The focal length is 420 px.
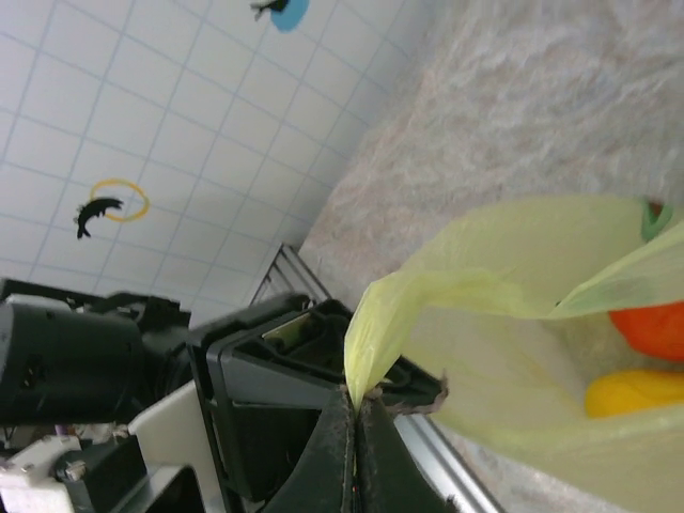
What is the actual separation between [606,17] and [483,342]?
1.225 ft

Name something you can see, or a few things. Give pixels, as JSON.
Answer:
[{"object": "thin yellow-green plastic bag", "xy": [513, 258]}]

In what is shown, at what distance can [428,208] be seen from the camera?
1.844 feet

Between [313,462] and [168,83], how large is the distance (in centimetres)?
64.7

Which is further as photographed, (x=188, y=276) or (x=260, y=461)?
(x=188, y=276)

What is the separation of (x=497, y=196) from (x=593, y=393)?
0.23 metres

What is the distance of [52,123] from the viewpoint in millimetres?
549

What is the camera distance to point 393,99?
2.239ft

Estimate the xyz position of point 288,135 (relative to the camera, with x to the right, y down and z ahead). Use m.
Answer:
(-0.099, -0.208, 0.713)

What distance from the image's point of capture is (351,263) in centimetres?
65.1

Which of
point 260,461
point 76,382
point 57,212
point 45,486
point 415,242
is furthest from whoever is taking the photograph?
point 57,212

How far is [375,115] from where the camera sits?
2.324 ft

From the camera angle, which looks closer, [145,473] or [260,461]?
[145,473]

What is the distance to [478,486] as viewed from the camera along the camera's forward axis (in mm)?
412

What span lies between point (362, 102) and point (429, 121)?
0.19m

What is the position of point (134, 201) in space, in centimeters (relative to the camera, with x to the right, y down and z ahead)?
(-32.9, -8.6, 64.5)

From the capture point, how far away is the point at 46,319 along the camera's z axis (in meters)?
0.19

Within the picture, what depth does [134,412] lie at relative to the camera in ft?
0.70
